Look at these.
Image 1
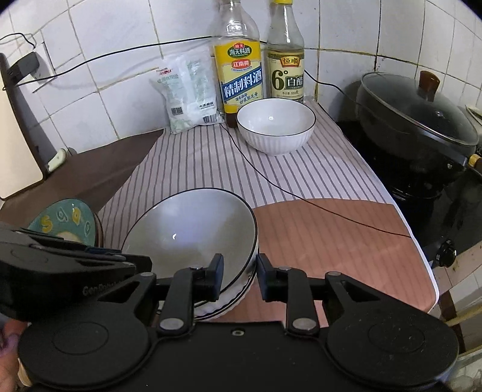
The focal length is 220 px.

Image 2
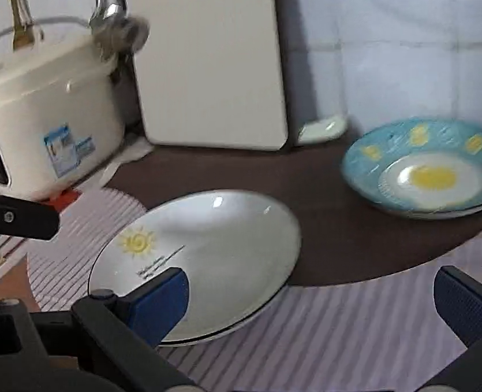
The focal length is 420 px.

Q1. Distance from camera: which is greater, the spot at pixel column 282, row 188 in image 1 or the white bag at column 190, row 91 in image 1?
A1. the white bag at column 190, row 91 in image 1

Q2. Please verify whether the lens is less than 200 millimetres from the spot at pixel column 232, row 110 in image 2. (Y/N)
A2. N

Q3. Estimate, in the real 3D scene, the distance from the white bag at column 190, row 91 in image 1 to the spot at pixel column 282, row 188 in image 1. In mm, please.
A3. about 241 millimetres

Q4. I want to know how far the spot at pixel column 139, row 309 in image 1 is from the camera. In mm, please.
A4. about 64 millimetres

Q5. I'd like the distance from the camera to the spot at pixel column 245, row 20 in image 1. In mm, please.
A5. about 260 millimetres

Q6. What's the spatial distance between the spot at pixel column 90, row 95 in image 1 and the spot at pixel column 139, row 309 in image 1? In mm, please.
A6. about 470 millimetres

